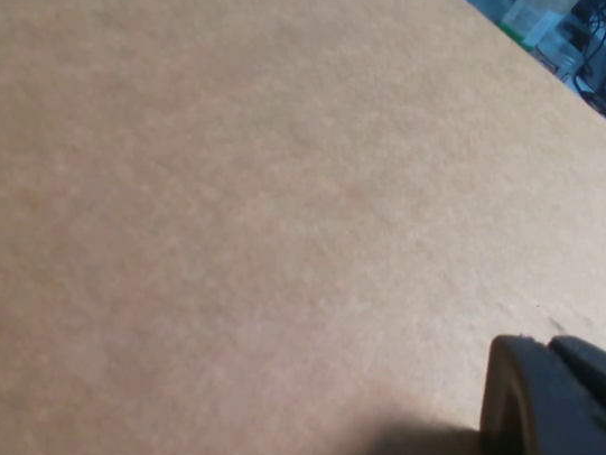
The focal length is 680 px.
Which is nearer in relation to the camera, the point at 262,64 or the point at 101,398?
the point at 101,398

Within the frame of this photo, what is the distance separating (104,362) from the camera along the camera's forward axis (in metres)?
0.097

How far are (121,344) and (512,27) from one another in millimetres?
1142

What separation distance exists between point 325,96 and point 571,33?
1.110 metres

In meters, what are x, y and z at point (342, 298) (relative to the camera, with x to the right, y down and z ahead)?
(0.007, 0.014, 0.129)

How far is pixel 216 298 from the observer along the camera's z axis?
11.4 centimetres

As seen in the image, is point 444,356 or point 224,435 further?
point 444,356

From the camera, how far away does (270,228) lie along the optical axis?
131 mm

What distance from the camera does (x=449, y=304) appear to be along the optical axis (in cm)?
14.4

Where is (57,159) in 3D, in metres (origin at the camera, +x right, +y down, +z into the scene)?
(-0.042, -0.012, 0.116)

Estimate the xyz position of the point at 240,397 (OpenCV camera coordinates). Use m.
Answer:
(-0.010, 0.027, 0.105)

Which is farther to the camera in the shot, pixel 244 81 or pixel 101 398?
pixel 244 81

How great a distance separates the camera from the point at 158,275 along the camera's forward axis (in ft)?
0.365

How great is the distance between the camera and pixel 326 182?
5.87 inches

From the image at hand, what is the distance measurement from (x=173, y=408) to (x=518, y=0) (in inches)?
44.85

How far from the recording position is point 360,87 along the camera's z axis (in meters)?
0.181

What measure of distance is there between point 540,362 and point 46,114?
0.093 meters

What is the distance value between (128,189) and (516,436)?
0.075m

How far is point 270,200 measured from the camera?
0.136 meters

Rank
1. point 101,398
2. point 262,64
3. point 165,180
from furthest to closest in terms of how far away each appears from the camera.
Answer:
point 262,64
point 165,180
point 101,398

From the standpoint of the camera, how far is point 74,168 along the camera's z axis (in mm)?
116

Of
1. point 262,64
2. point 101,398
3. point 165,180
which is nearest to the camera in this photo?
point 101,398

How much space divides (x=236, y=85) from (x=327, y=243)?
0.044 metres
